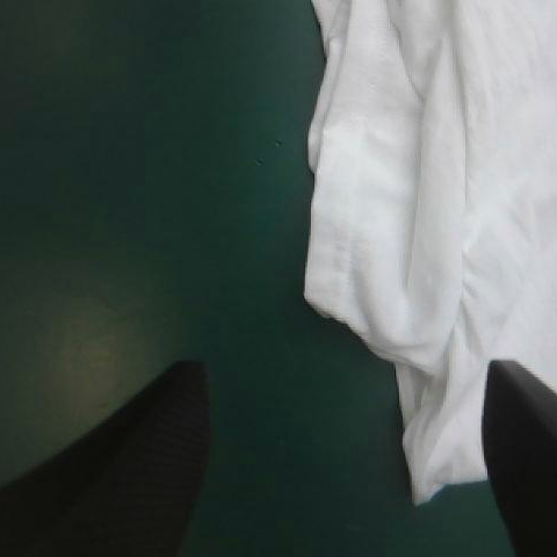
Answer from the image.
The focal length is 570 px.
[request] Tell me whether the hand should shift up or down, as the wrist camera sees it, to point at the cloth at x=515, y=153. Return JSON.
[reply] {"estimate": "up"}
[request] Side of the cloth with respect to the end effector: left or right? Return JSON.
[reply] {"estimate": "right"}
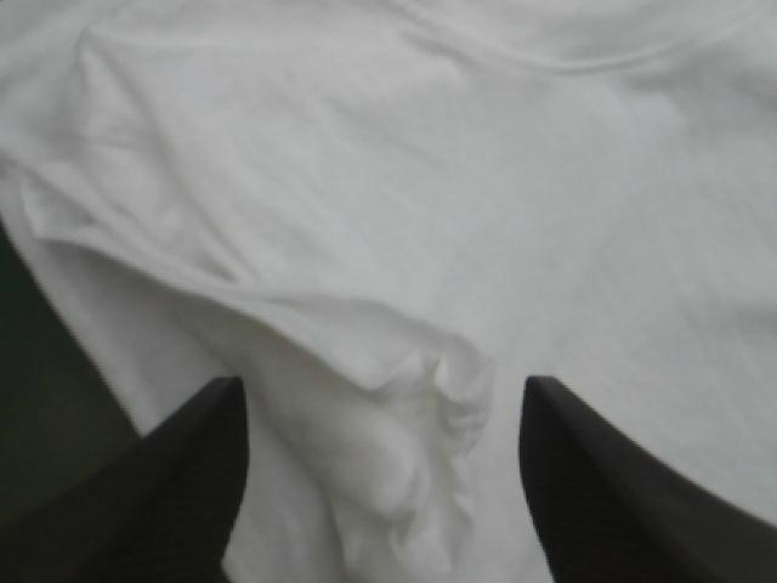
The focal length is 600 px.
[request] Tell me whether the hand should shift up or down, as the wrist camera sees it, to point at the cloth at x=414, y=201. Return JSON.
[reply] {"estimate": "up"}
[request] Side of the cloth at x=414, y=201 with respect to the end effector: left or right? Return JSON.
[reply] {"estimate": "right"}
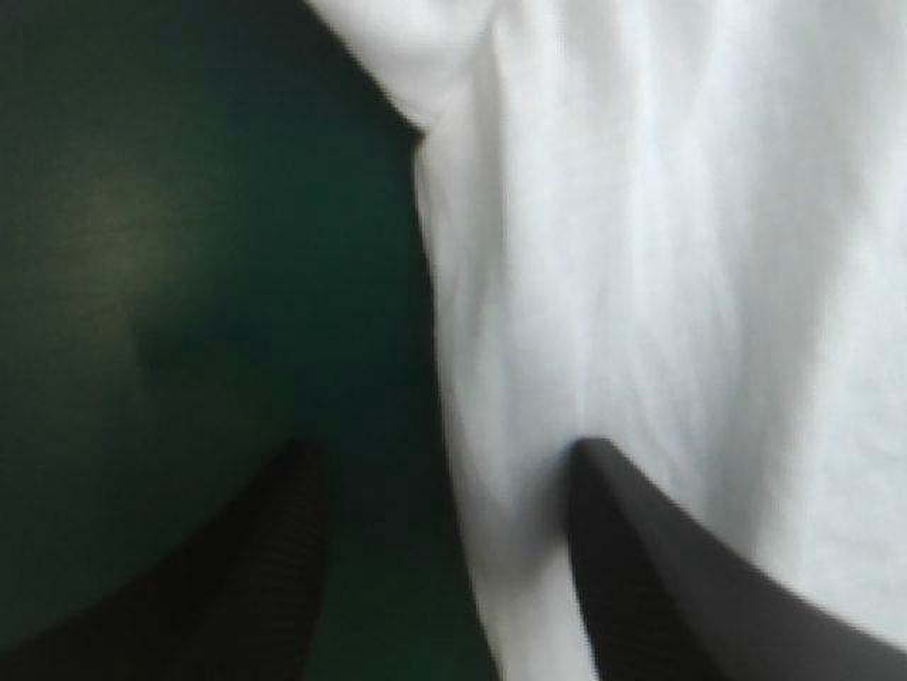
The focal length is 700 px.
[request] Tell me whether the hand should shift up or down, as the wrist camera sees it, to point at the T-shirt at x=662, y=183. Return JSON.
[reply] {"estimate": "up"}
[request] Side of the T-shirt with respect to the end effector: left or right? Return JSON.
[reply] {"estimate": "right"}
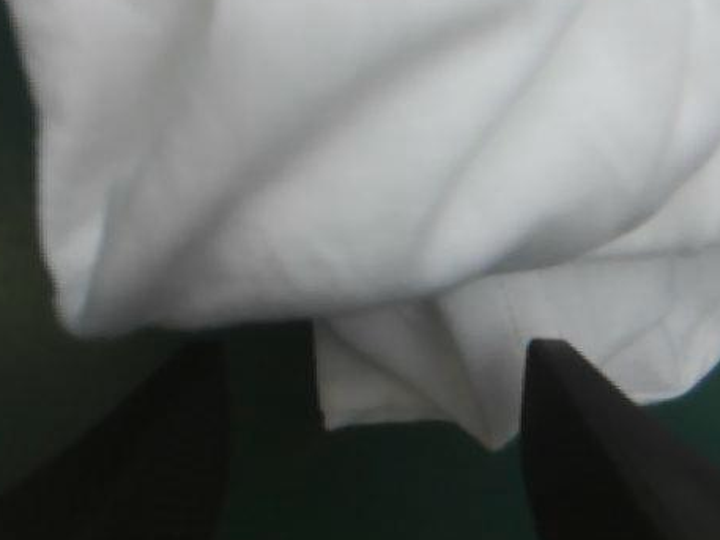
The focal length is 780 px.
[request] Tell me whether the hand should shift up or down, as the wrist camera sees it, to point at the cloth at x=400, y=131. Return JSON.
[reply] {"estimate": "up"}
